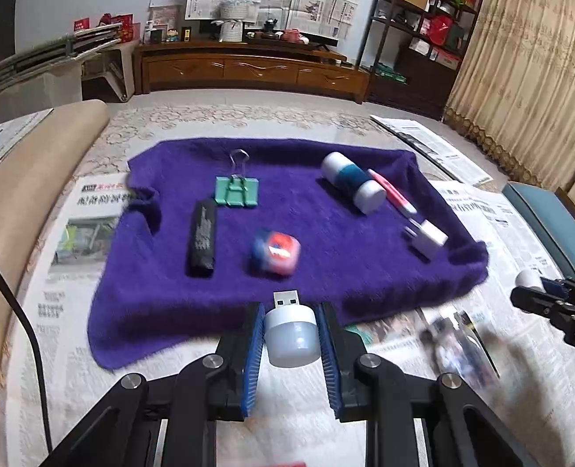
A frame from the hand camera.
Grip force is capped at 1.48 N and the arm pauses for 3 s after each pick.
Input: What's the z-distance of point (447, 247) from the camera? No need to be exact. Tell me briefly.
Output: Somewhere near 27 centimetres.
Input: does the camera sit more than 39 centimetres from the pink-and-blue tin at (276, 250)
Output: Nope.
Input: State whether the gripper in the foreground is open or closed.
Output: The gripper is partly open, with its fingers on either side of a white object.
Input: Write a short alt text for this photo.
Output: A robot gripper holds a white object over a table where small items lie on a purple cloth.
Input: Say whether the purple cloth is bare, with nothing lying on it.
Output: No, several items are on it.
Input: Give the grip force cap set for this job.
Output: The grip force is capped at 1.48 N.
